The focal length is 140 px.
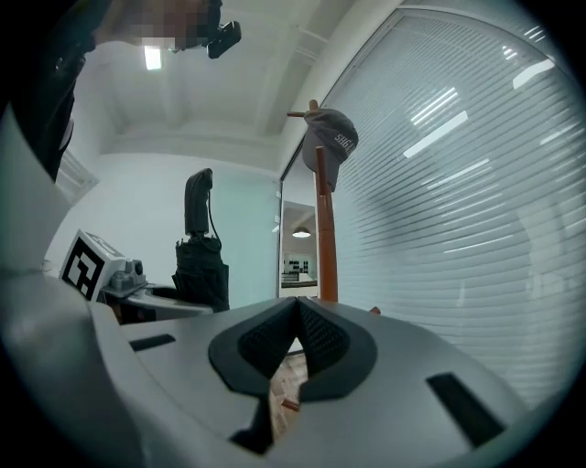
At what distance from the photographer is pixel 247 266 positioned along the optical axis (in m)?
1.39

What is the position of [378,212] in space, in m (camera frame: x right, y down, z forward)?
(0.284, -0.064, 0.432)

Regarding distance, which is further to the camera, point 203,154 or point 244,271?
point 203,154

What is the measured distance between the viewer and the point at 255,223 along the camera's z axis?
1.54m

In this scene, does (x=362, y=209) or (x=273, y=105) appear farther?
(x=273, y=105)

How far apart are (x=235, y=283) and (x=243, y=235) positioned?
51.9 cm

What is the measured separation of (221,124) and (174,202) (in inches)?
62.09

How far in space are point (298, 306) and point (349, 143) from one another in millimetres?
331

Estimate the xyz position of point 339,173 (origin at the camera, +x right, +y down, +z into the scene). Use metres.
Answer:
(0.218, -0.294, 0.652)

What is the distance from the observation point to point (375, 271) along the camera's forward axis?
1.365ft

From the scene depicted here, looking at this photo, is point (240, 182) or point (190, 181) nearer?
point (190, 181)

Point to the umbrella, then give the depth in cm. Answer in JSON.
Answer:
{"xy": [202, 260], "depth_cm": 14.8}

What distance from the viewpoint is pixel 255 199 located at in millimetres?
1612

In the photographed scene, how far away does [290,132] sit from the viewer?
1558 mm

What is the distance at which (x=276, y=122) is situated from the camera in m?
1.94

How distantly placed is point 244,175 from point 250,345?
6.187 feet

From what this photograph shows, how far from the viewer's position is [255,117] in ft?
6.21

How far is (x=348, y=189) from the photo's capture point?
584 millimetres
